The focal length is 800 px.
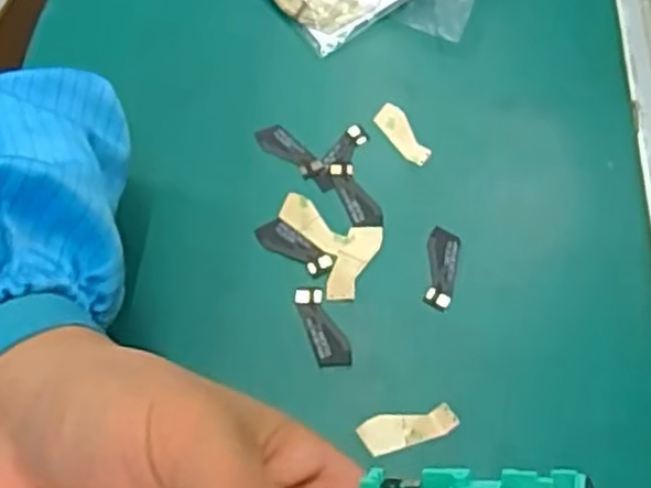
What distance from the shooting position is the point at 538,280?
34.0 centimetres

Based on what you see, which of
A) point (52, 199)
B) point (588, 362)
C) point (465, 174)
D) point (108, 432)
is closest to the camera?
point (108, 432)

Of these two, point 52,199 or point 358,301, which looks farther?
point 358,301

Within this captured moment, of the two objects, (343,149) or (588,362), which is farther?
(343,149)

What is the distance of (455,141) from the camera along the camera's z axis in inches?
14.80

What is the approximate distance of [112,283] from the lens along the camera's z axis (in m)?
0.279

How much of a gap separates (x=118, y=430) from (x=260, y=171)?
0.629 ft

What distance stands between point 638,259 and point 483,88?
0.113 metres

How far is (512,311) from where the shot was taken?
335 mm

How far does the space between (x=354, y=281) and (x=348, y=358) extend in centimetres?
3.3

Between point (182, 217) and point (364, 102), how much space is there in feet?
0.329

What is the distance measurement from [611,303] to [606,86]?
0.120 metres

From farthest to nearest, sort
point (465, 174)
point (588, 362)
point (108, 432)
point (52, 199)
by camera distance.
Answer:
point (465, 174) → point (588, 362) → point (52, 199) → point (108, 432)

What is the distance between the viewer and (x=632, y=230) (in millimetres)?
350

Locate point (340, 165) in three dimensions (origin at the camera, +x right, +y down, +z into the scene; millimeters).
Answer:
(8, -36, 370)

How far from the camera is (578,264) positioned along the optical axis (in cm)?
34.1

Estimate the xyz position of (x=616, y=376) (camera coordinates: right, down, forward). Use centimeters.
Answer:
(11.7, 5.3, 31.9)

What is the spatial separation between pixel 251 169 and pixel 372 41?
0.096 meters

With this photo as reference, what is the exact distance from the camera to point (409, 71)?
0.394 m

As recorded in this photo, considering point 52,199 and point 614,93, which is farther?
point 614,93

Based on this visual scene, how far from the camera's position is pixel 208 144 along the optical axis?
0.382 m

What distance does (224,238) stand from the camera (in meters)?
0.358

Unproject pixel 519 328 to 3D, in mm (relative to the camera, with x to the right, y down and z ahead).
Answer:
(81, 35, 331)
